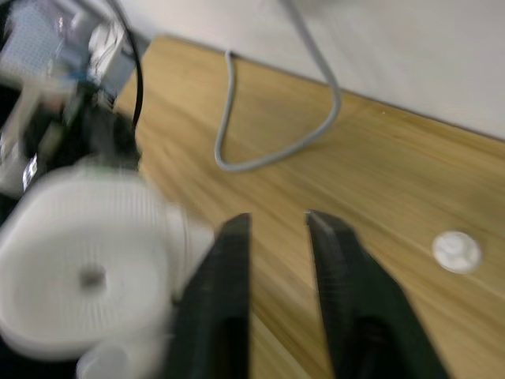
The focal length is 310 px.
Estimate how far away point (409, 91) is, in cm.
24.7
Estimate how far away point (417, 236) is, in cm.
24.5
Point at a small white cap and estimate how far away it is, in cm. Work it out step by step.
Location: (455, 250)
Edge pixels: (456, 230), (456, 272)
Apparent size = 272 - 230 = 42 px
Actual size ≈ 3.0 cm
Distance from the camera = focal length * actual size / apparent size = 310 * 3.0 / 42 = 22.1 cm
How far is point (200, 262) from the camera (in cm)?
7.3
